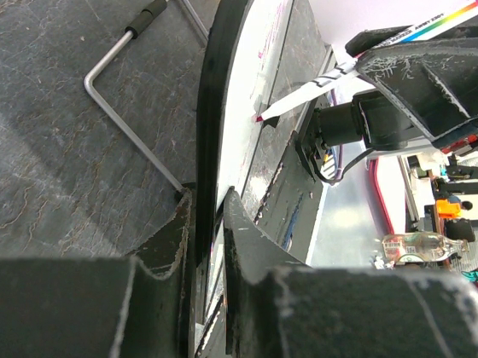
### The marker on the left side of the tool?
No.

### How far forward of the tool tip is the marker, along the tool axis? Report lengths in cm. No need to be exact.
8 centimeters along the approach axis.

